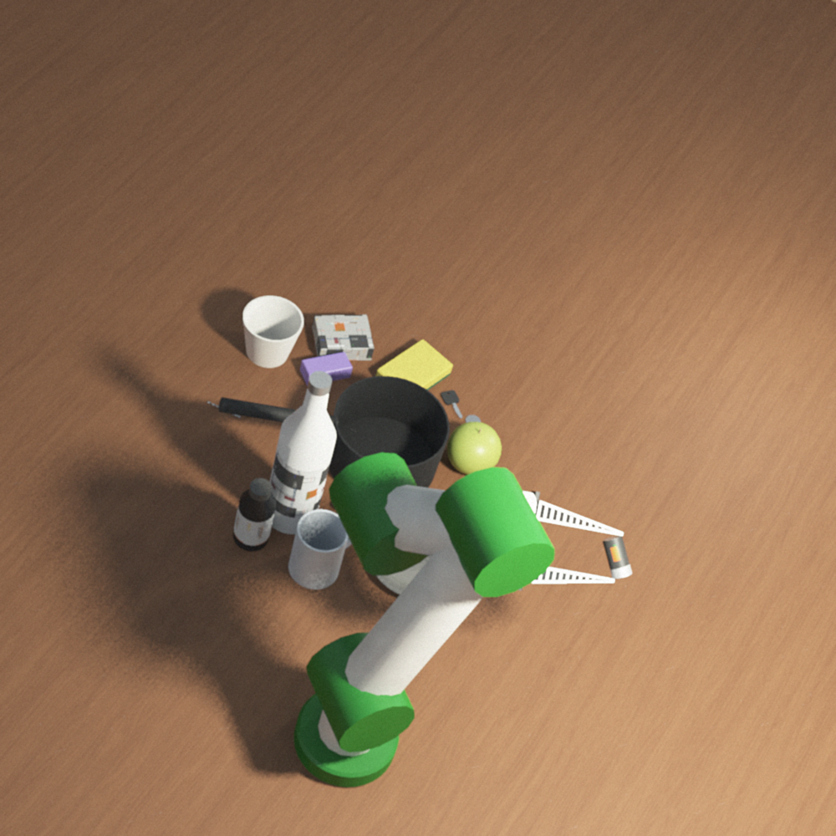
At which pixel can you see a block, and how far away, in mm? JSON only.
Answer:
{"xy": [328, 364], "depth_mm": 2881}

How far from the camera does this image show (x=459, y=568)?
2217 mm

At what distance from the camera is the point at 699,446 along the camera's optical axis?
2.952 meters

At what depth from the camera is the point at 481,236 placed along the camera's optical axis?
124.09 inches

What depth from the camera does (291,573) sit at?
2.656m

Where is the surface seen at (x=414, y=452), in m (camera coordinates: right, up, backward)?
(-0.006, -0.052, -2.833)

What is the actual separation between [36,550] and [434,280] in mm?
824

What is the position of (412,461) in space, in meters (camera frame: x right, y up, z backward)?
(-0.008, -0.065, -2.822)

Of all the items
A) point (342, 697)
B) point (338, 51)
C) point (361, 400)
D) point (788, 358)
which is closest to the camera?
point (342, 697)

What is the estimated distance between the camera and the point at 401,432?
9.360 ft

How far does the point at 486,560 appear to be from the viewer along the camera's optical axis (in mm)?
2158

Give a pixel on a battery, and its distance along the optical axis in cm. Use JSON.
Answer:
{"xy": [617, 557], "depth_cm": 240.0}

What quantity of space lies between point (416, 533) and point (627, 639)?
560mm

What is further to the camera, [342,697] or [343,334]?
[343,334]

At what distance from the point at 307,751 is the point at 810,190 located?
150.4 centimetres

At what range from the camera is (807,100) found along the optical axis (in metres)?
3.534

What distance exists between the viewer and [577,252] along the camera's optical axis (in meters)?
3.169

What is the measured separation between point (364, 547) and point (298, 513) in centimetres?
38.3

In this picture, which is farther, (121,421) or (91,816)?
(121,421)
